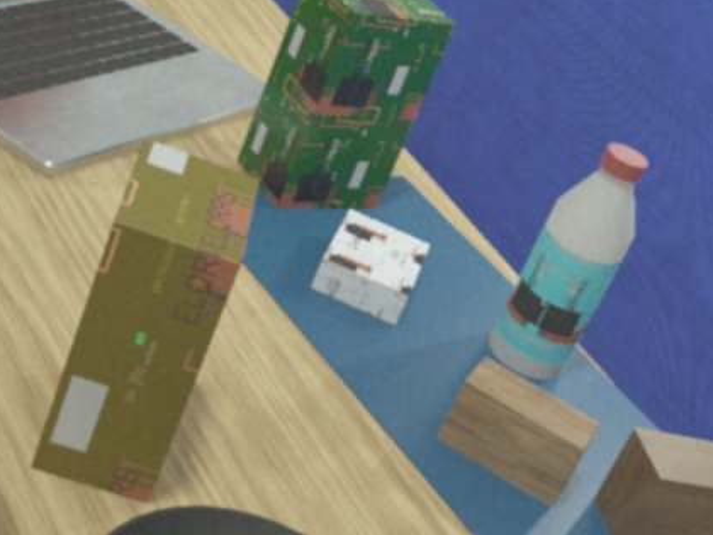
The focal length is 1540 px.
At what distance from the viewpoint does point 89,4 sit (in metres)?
1.348

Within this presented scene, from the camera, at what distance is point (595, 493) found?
101.3 cm

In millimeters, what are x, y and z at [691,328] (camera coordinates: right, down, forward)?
(340, 62, 1549)

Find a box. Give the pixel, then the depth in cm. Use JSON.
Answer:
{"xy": [148, 321], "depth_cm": 78.9}

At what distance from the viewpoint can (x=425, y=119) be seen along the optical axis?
1.917 metres

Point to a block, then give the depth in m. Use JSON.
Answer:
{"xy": [518, 430], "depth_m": 0.973}

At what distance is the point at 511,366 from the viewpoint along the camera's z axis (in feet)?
3.640

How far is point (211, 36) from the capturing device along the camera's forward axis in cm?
141.9

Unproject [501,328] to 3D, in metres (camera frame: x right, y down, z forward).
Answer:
(0.105, 0.044, 1.114)

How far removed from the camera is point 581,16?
1691 millimetres

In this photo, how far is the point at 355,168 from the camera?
3.946 ft

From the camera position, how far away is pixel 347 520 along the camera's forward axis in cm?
89.8
